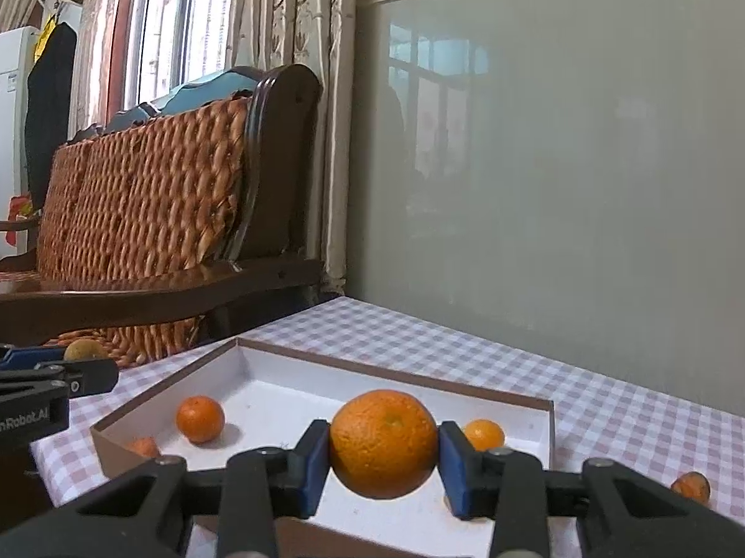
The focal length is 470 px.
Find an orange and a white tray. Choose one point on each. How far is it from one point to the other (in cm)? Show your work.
Orange: at (384, 437), depth ≈ 12.4 cm
White tray: at (270, 389), depth ≈ 46.4 cm
Difference across the image ≈ 12.5 cm
Depth difference = 46.4 - 12.4 = 34.0 cm
Straight-line distance = √(difference across the image² + depth difference²) = √(12.5² + 34.0²) = 36.2 cm
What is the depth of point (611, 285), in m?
0.55
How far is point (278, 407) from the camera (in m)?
0.43
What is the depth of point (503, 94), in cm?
58.2
